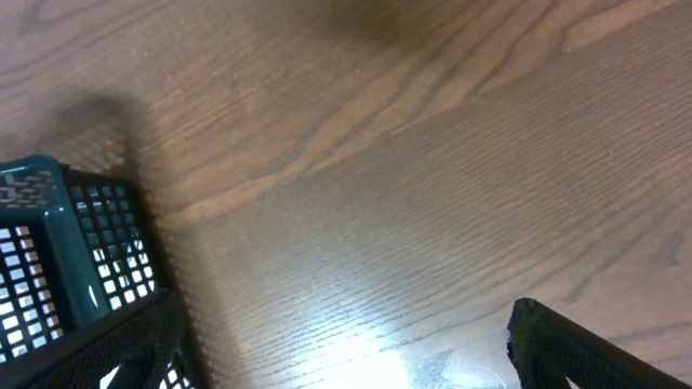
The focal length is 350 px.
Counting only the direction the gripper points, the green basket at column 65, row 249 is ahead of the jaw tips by 197 mm.
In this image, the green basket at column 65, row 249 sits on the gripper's left.
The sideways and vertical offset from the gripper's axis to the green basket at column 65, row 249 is 258 mm to the left and 109 mm down.
